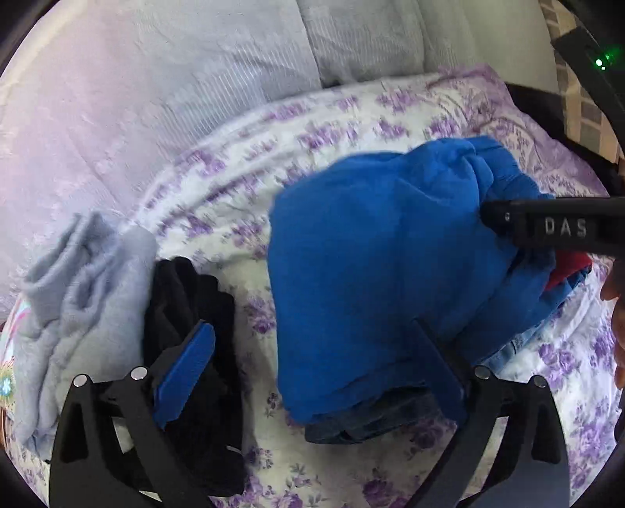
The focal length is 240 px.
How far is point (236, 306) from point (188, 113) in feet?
1.024

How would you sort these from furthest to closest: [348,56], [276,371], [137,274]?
[348,56] > [276,371] > [137,274]

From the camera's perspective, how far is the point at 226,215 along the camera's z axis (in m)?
0.316

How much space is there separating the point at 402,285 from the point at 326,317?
4.0 cm

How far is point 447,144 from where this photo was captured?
140 millimetres

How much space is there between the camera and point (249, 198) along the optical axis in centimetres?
30.9

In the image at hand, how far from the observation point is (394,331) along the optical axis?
10.1cm

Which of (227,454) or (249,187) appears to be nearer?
(227,454)

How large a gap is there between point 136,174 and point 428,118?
500 mm

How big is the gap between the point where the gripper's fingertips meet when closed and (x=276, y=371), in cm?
8.1

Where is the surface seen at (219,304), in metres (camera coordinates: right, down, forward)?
(-0.082, 0.043, 0.209)

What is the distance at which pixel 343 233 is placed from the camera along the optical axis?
125 millimetres

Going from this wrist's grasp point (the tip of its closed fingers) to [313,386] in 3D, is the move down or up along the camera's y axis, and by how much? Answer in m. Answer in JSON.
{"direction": "down", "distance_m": 0.023}

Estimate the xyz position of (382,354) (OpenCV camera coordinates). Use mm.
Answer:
(33, 43, 97)

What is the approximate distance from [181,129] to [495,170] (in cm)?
41.8

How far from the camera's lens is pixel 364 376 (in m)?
0.095

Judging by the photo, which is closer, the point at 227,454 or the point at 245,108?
the point at 227,454

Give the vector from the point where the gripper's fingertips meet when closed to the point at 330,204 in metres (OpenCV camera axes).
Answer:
(0.013, -0.066, 0.007)

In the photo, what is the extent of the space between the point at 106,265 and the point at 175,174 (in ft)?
0.863

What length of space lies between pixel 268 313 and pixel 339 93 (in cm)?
35.4

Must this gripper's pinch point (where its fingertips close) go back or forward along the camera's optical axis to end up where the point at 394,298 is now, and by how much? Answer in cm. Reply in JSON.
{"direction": "back", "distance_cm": 2.3}

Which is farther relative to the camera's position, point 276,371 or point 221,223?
point 221,223

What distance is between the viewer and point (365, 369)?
9.6cm

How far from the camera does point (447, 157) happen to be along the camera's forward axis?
0.136m

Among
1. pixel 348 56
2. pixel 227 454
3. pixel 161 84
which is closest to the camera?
pixel 227 454

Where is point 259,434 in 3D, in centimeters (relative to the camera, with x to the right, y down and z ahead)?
(-3.7, 13.2, 14.2)

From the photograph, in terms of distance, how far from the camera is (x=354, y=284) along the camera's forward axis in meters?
0.114
